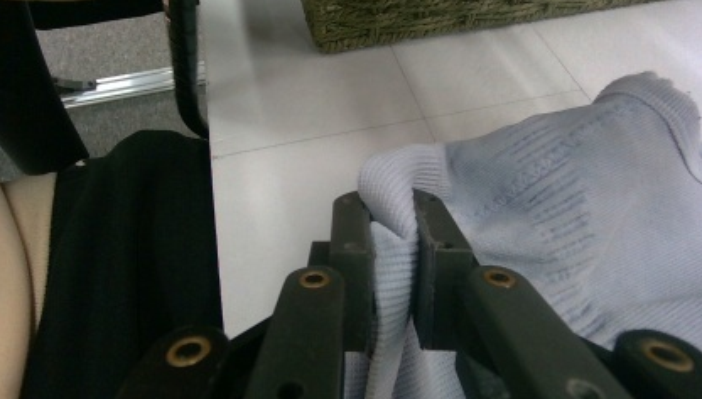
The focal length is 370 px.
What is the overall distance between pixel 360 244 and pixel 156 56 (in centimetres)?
133.7

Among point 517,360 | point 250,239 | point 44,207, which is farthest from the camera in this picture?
point 44,207

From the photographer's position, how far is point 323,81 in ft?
0.65

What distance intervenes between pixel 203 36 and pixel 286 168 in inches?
4.27

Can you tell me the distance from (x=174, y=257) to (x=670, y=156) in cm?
23.7

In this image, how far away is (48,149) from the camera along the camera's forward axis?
333 mm

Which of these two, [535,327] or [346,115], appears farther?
[346,115]

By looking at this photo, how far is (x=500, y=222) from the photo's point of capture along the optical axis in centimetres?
11.0

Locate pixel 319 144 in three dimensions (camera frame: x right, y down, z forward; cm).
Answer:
(-1.5, -2.7, 17.9)

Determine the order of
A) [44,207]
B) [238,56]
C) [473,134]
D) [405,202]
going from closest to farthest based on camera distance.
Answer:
[405,202]
[473,134]
[238,56]
[44,207]

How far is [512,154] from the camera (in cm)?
10.9

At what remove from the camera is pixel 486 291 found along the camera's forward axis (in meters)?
0.07

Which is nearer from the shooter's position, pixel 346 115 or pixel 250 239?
pixel 250 239

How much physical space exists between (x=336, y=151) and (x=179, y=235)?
0.12 meters

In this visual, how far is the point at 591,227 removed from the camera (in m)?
0.10

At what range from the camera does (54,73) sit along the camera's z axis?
1.12 m

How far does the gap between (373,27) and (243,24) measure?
0.264 ft

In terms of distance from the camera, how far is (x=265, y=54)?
8.22 inches

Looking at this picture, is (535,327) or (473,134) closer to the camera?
(535,327)

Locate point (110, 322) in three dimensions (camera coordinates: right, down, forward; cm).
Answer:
(-12.9, 6.6, 19.5)

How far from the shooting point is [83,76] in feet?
3.65

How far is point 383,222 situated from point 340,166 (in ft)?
0.28

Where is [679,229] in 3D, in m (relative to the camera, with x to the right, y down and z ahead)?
(0.097, 0.009, 0.108)
